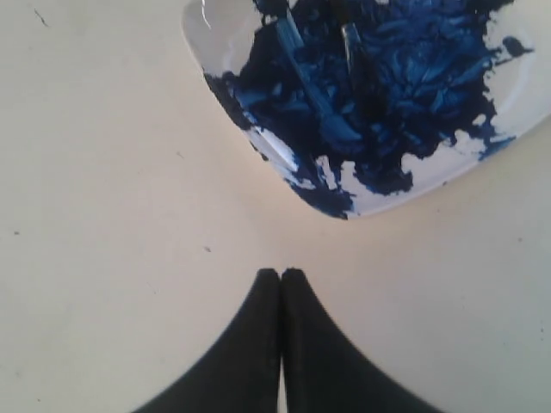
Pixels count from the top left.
Q: I want to know how far pixel 211,291 is from the camera. Answer in cm. A rough figure will do. Leave out the unit.
A: 26
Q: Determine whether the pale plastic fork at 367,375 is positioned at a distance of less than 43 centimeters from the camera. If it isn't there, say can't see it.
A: can't see it
Q: At which pixel can you see a plate, and how far away, in cm? If it isn't there, say can't see it.
A: 526,95, 28 centimeters
